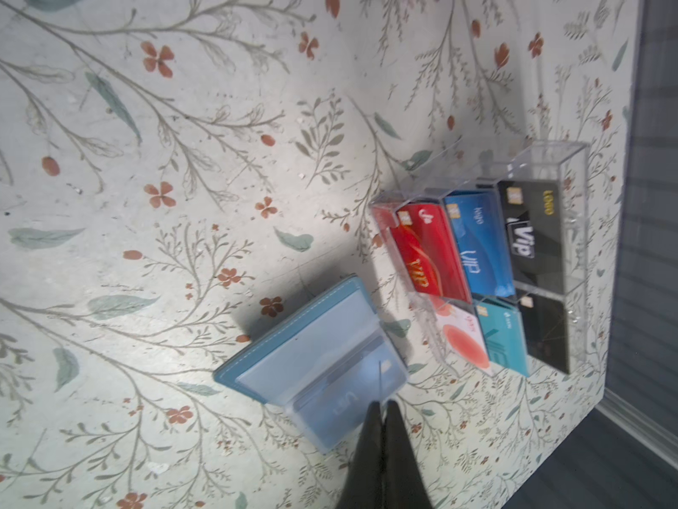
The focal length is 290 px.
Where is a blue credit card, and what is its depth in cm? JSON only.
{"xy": [473, 211], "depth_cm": 18.7}
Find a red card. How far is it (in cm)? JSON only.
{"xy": [422, 234], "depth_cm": 20.6}
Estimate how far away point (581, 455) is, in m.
0.636
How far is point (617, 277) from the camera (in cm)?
51.4
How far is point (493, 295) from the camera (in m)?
0.233
